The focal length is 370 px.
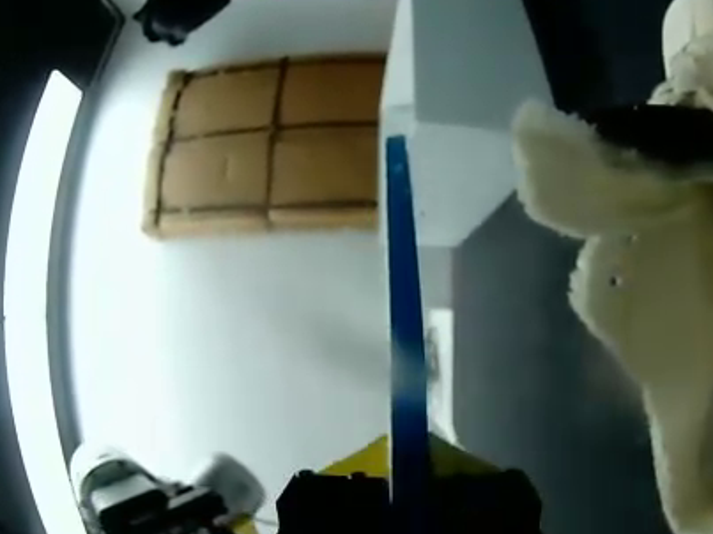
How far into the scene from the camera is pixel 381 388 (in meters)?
1.47

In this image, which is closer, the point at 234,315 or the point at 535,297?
the point at 535,297

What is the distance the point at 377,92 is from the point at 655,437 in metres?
1.60

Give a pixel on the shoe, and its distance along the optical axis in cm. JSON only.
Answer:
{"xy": [710, 292], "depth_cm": 10.3}

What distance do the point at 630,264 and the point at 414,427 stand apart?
0.10m

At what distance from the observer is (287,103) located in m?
1.50

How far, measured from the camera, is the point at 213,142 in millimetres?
1486

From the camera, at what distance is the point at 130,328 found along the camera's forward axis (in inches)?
59.14

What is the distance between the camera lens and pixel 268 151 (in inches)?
58.03

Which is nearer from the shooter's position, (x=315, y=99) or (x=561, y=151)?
(x=561, y=151)

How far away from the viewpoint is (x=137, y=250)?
1.55m

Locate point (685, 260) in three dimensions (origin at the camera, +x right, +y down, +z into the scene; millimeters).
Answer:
(128, -6, 105)

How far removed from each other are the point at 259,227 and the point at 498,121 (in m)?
1.29

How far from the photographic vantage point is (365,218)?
4.685 feet

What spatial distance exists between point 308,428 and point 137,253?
1113 millimetres

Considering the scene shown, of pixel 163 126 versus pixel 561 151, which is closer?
pixel 561 151

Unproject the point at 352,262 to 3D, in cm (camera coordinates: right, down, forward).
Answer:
(-1.5, -1.8, 152.3)

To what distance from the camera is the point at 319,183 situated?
144.8 cm
